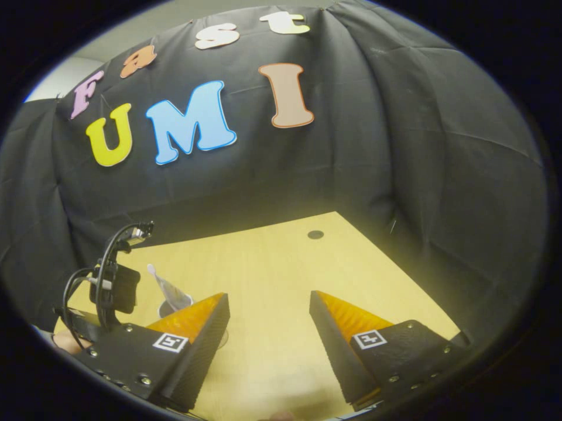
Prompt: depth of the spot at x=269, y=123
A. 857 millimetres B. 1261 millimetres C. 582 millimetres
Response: C

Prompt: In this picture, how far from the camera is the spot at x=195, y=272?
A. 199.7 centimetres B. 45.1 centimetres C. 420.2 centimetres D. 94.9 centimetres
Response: B

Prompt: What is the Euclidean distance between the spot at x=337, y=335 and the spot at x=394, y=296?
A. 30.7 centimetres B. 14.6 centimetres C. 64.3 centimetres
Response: A

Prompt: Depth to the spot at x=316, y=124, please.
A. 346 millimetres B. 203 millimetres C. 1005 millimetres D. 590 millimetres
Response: D

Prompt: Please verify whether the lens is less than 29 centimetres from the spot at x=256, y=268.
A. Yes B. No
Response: B

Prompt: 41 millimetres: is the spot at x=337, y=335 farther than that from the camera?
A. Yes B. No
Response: A

